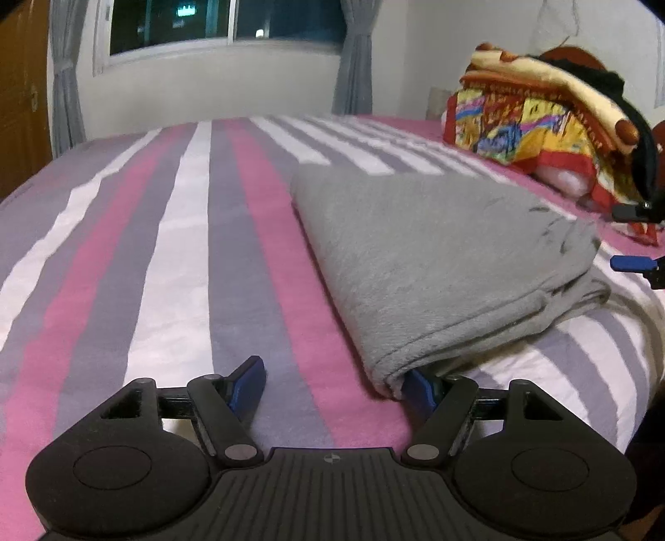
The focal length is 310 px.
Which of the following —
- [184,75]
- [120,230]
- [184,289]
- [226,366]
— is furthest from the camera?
[184,75]

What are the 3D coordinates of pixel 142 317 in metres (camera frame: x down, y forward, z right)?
(0.015, 0.161, -0.117)

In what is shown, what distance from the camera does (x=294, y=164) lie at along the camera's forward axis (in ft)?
1.417

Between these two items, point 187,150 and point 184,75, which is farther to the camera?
point 184,75

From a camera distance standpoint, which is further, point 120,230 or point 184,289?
point 120,230

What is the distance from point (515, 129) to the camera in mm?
645

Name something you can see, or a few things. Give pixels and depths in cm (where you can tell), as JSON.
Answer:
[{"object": "grey pants", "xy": [437, 258]}, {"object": "dark window", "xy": [224, 21]}, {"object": "bed", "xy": [174, 258], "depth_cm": 21.3}]

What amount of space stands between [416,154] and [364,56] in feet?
5.006

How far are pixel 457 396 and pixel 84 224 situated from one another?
0.380 metres

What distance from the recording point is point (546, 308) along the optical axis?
0.155 meters

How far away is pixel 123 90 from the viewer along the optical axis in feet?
3.793

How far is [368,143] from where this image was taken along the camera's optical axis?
61.9 centimetres

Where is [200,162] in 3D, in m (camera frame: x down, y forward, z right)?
(-0.209, 0.431, -0.217)

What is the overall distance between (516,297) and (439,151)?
64.8 centimetres

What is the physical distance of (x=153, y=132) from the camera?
777 mm

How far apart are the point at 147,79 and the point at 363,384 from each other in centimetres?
196.3

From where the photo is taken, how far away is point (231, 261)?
21.6cm

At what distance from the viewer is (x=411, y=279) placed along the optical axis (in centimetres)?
15.7
